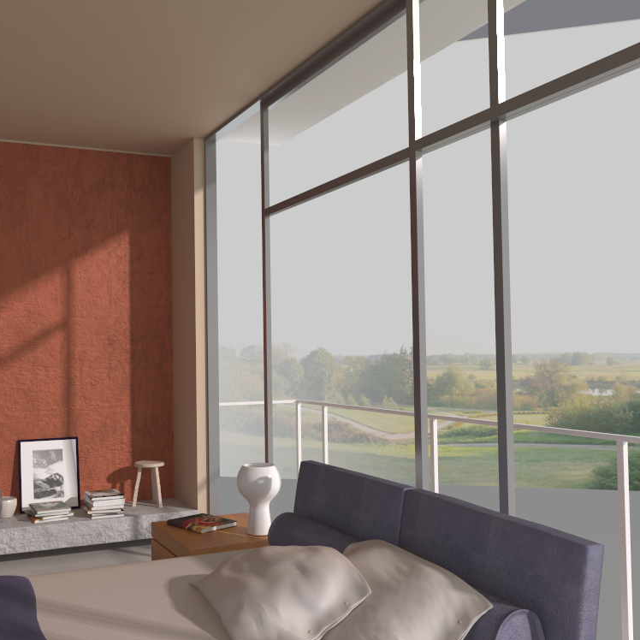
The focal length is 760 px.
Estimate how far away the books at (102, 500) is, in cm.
574.6
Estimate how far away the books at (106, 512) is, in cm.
574.8
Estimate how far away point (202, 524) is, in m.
3.982
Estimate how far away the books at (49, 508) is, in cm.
561.3
